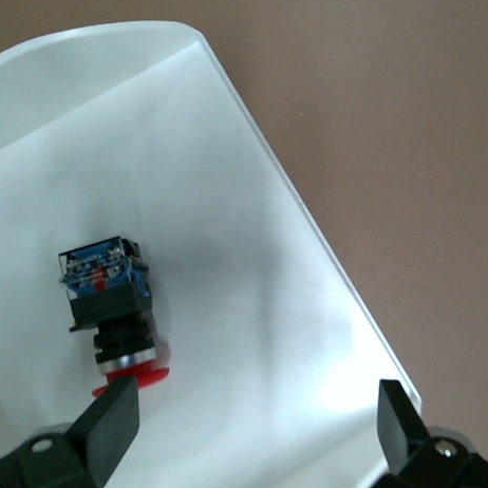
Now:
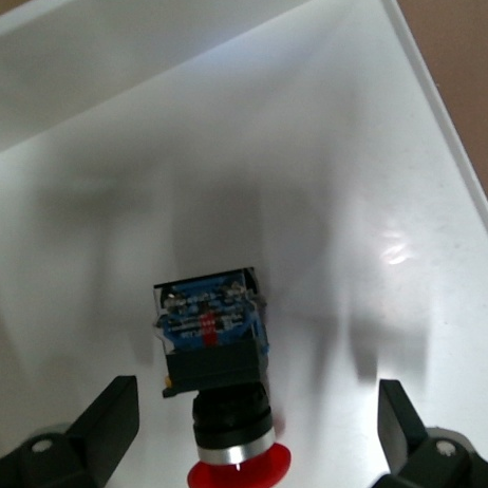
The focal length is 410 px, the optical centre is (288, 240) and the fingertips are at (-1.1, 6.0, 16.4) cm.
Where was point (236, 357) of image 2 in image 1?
[118, 295]
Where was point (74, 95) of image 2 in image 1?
out of view
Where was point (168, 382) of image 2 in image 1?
[73, 321]
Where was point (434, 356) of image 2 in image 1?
[271, 291]
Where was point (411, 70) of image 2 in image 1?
[234, 102]
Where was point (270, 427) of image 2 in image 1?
[151, 346]
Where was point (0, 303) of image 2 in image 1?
out of view
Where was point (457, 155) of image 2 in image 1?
[270, 153]
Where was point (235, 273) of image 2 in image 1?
[114, 239]
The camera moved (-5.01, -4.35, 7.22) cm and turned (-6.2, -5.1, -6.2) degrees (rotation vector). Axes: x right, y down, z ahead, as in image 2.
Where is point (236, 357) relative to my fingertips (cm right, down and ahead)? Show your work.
Same point in image 1: (118, 295)
Lens distortion: small
Without the rotation = (118, 295) rotated by (6.2, 5.1, 6.2) degrees = (158, 233)
Parallax in y = 233 - 357 = -124 px
Pixels from centre = 233 - 240 = -7 px
Depth = (focal length · move down - pixels from centre · move ahead) / parallax = (410 · (-4.35) - (-7) · 7.22) / (-124) = (-1783.5 - (-50.54)) / (-124) = -1732.96 / (-124) = 14.0 cm
Right of the camera = (x - centre x) · depth / focal length = (236 - 288) · 14.0 / 410 = -1.8 cm
Down from the camera = (y - centre y) · depth / focal length = (357 - 240) · 14.0 / 410 = 4.0 cm
Offset = (right, down, depth) - fingertips = (-1.8, 4.0, 14.0) - (-1.1, 6.0, 16.4) = (-0.7, -2.0, -2.4) cm
Between the fingers? no
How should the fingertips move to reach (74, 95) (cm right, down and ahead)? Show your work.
Same point in image 1: out of view, so can't triangulate
Depth ≈ 15.1 cm
Right of the camera = (x - centre x) · depth / focal length = (74 - 288) · 15.1 / 410 = -7.9 cm
Down from the camera = (y - centre y) · depth / focal length = (95 - 240) · 15.1 / 410 = -5.3 cm
Offset = (right, down, depth) - fingertips = (-7.9, -5.3, 15.1) - (-1.1, 6.0, 16.4) = (-6.8, -11.3, -1.3) cm
Between the fingers? no
